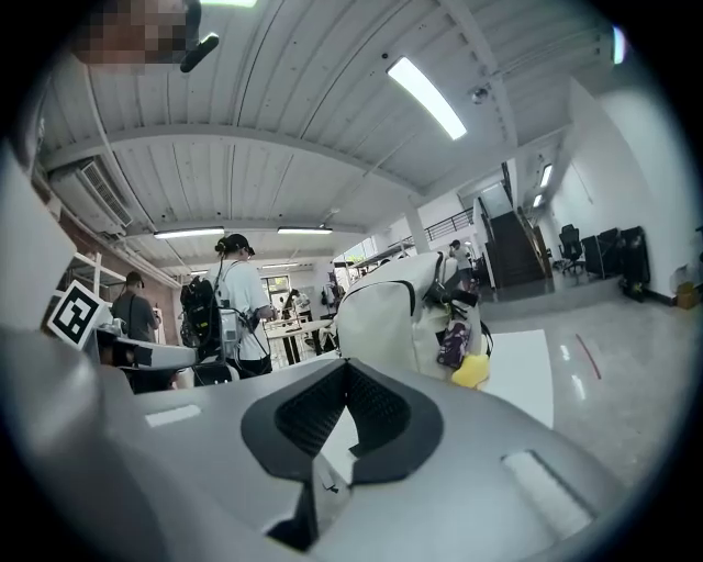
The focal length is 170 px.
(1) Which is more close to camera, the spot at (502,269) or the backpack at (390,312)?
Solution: the backpack at (390,312)
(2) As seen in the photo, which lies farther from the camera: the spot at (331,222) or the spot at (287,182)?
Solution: the spot at (331,222)
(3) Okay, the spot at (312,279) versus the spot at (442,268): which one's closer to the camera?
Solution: the spot at (442,268)
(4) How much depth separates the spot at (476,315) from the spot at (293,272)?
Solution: 14.9 ft
